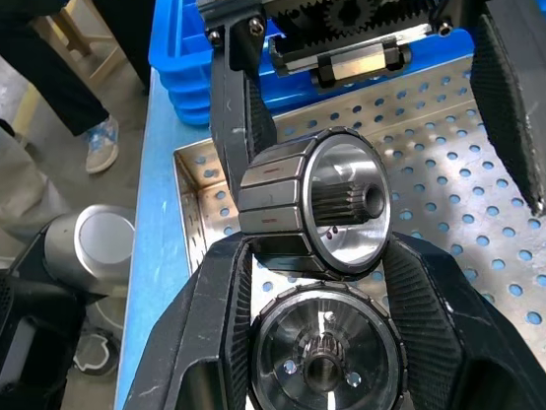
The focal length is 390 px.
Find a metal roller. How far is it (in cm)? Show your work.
Position in the image: (314, 200)
Opposite edges: (314, 134), (314, 277)
Size in the image = 277 − 134 = 143 px
Real size ≈ 3.1 cm
Depth = focal length × real size ÷ size in the image = 390 × 3.1 ÷ 143 = 8.5 cm
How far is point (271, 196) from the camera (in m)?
0.082
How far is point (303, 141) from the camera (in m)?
0.085
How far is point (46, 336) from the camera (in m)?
0.307
